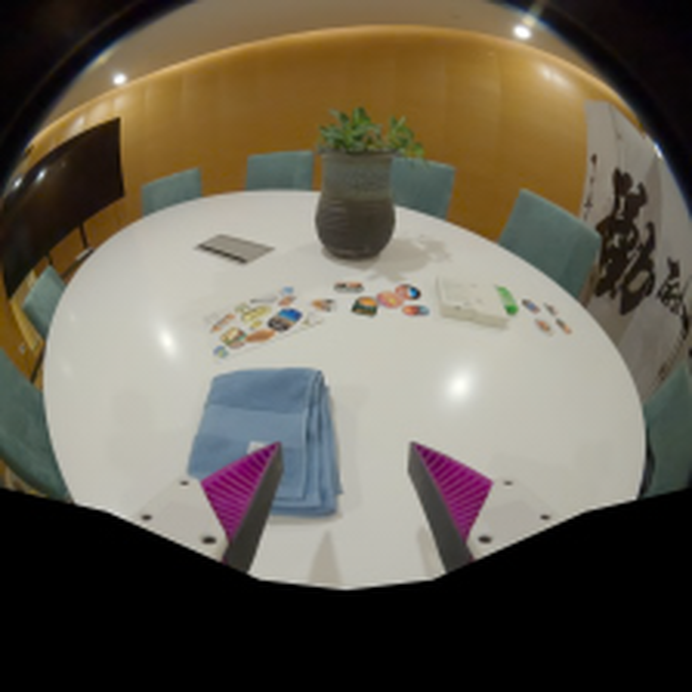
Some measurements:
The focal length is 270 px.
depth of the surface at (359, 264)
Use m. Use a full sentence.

The distance between the lens and the surface at (359, 264) is 0.660 m.

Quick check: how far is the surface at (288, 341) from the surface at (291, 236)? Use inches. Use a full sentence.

The segment joining the surface at (288, 341) and the surface at (291, 236) has a length of 19.0 in.

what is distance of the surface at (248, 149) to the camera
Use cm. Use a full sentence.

Along the camera's viewing axis, the surface at (248, 149) is 234.1 cm out.

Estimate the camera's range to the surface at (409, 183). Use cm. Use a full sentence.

Along the camera's viewing axis, the surface at (409, 183) is 129.0 cm out.

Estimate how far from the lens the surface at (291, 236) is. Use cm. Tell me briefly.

The surface at (291, 236) sits 79.5 cm from the camera.

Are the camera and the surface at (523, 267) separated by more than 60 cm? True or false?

True.

